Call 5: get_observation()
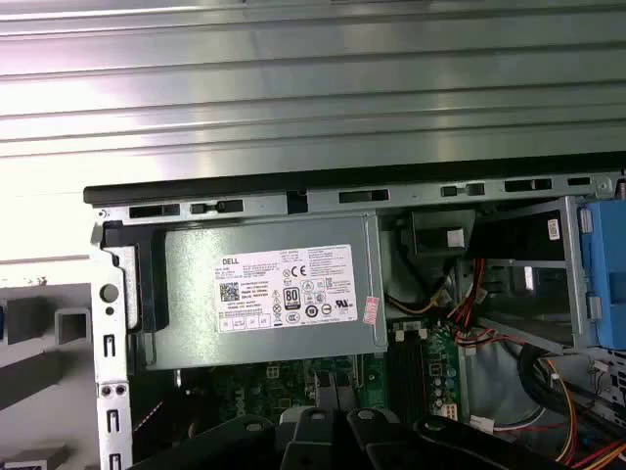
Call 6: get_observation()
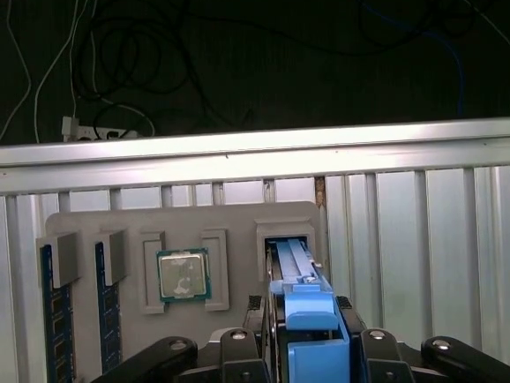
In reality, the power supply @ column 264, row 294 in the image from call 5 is 0.076 m wide.
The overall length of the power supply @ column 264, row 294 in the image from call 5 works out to 0.119 m.
